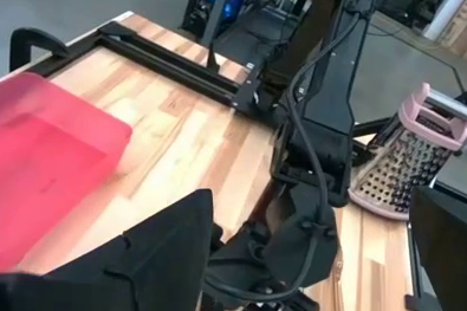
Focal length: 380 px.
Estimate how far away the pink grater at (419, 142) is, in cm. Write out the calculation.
Real span ≈ 25.4 cm
Edge pixels: (374, 212), (450, 97)
Span in the image = √((450 − 374)² + (212 − 97)²) = 138 px
Distance from the camera = focal length × real span / span in the image = 380 × 25.4 / 138 = 69.9 cm
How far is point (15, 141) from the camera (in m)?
0.55
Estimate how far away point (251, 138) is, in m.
0.78
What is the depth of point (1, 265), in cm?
41.9
